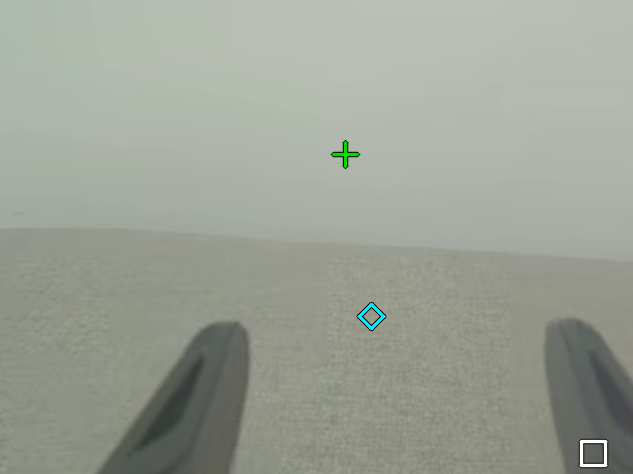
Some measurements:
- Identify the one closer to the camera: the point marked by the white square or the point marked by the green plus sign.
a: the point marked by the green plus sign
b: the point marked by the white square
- b
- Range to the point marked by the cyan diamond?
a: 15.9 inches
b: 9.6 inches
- a
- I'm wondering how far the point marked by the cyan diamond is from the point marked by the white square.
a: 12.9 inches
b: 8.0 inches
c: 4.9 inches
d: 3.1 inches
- a
